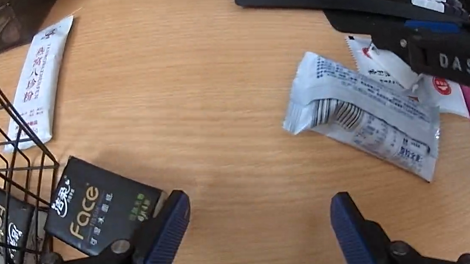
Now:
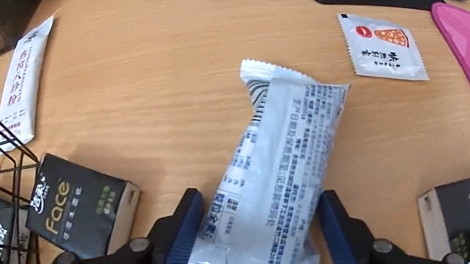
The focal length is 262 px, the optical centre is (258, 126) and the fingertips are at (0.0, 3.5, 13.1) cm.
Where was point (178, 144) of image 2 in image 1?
[208, 157]
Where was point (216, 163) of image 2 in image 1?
[245, 177]
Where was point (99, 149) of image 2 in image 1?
[126, 156]
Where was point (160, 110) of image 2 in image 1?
[189, 122]
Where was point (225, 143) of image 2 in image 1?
[253, 158]
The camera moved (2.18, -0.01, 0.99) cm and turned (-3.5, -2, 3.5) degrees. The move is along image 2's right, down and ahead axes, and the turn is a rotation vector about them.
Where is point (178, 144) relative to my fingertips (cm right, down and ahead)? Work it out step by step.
Same point in image 1: (208, 157)
Lens distortion: small
Without the rotation = (208, 157) rotated by (3.5, 2, -3.5) degrees = (219, 143)
Shift in x = 219 - 178 = 41 px
Pixels from centre = 219 - 258 = -39 px
Depth = (focal length * move right - pixels from centre * move ahead) / shift = (262 * 2.18 - (-39) * 0.99) / 41 = (571.16 - (-38.61)) / 41 = 609.77 / 41 = 14.9 cm
Right of the camera ≈ -4.7 cm
Down from the camera ≈ 1.1 cm
From the fingertips = (right, down, depth) - fingertips = (-4.7, 1.1, 14.9) - (0.0, 3.5, 13.1) = (-4.7, -2.4, 1.8) cm
Is that point where the fingertips would close? no
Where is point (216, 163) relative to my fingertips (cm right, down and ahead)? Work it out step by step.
Same point in image 1: (245, 177)
Lens distortion: small
Without the rotation = (245, 177) rotated by (3.5, 2, -3.5) degrees = (257, 161)
Shift in x = 257 - 216 = 41 px
Pixels from centre = 257 - 258 = -1 px
Depth = (focal length * move right - pixels from centre * move ahead) / shift = (262 * 2.18 - (-1) * 0.99) / 41 = (571.16 - (-0.99)) / 41 = 572.15 / 41 = 14.0 cm
Right of the camera = (x - centre x) * depth / focal length = (216 - 258) * 14.0 / 262 = -2.2 cm
Down from the camera = (y - centre y) * depth / focal length = (163 - 126) * 14.0 / 262 = 2.0 cm
From the fingertips = (right, down, depth) - fingertips = (-2.2, 2.0, 14.0) - (0.0, 3.5, 13.1) = (-2.2, -1.5, 0.9) cm
Is that point where the fingertips would close? maybe
